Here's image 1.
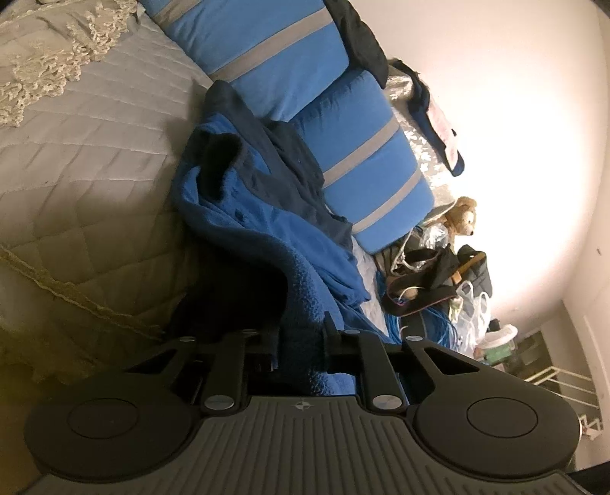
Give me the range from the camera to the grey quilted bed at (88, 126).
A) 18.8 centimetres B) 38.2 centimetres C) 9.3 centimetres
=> A)
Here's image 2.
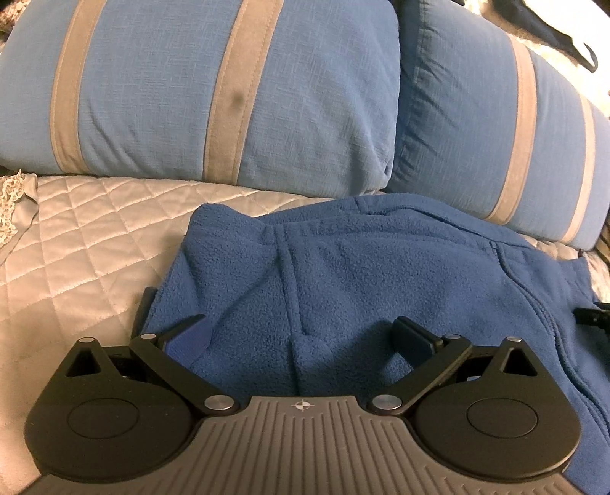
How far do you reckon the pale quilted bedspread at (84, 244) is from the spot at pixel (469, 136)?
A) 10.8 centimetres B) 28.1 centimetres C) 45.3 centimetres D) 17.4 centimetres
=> C)
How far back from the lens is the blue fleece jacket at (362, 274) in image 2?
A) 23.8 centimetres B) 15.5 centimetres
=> B)
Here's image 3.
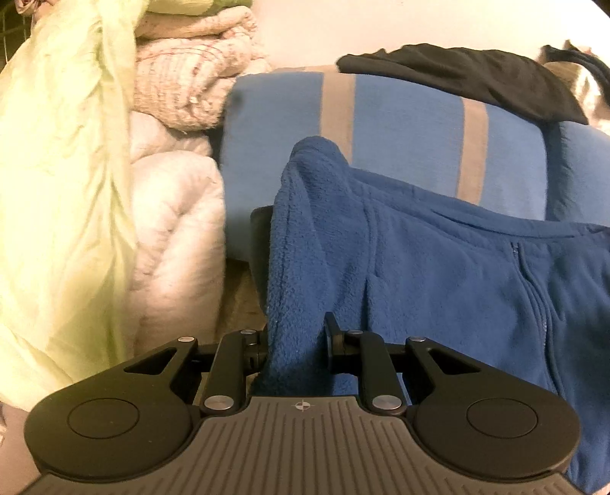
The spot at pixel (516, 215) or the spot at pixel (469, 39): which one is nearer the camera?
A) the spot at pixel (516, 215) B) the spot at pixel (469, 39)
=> A)
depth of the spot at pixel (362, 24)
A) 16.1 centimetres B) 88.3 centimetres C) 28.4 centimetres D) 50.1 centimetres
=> D)
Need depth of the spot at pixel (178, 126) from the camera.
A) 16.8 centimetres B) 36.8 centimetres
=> B)
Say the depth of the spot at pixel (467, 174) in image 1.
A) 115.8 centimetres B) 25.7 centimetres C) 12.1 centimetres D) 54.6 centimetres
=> A)
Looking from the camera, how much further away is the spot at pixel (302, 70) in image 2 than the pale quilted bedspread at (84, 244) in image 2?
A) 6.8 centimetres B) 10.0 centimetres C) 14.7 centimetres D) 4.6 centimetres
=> D)
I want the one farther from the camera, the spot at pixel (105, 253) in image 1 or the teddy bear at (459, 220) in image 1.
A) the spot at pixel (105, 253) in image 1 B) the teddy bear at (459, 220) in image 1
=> B)
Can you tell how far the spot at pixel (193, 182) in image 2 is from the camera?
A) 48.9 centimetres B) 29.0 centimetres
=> B)
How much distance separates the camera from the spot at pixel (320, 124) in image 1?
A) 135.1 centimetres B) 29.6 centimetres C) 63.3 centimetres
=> C)
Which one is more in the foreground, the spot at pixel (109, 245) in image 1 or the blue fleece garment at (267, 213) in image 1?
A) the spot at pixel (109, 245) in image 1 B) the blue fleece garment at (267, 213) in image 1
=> A)
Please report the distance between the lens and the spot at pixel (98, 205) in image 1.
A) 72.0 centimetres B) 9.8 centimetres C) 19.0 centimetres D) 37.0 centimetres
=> C)
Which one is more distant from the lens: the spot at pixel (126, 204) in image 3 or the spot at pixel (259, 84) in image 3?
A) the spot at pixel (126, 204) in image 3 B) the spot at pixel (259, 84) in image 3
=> B)
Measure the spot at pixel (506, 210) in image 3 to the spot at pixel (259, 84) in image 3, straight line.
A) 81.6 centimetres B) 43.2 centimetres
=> B)
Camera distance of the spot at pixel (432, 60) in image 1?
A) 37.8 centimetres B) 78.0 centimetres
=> B)
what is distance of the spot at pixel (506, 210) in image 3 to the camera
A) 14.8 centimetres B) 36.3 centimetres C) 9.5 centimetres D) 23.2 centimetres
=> B)
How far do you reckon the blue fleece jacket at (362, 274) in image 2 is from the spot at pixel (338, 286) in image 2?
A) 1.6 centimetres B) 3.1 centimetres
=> A)
